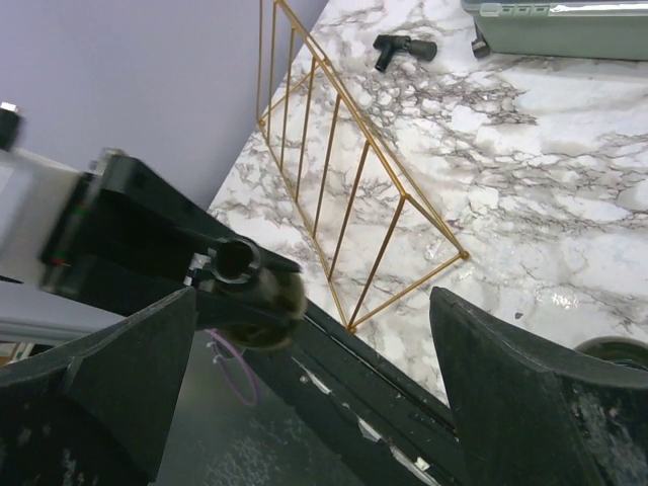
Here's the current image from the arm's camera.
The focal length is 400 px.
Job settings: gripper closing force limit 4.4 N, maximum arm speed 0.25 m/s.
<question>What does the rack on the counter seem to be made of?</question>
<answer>It seems to be made of thin gold-coloured metal rods or wire.</answer>
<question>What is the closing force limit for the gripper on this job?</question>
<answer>The gripper's closing force limit is 4.4 N.</answer>
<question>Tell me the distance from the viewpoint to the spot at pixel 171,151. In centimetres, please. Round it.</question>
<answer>approximately 80 cm</answer>
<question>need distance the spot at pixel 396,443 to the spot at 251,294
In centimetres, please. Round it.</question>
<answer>approximately 39 cm</answer>
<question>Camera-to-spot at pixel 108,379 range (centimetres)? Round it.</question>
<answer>approximately 9 cm</answer>
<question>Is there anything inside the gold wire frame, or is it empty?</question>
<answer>It looks empty.</answer>
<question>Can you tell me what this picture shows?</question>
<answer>A wrist or gripper camera looks down at a marble-patterned surface with a gold wire rack, a small black object and part of a grey-green container, while a dark robotic gripper reaches in from the left.</answer>
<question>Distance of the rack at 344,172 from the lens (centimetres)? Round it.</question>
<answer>approximately 69 cm</answer>
